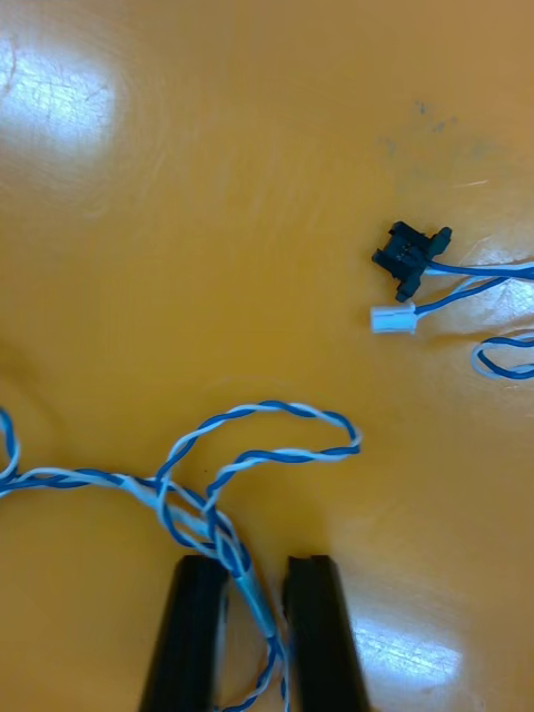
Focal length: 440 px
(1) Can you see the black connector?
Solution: Yes.
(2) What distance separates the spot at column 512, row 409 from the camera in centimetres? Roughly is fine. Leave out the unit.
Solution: 9
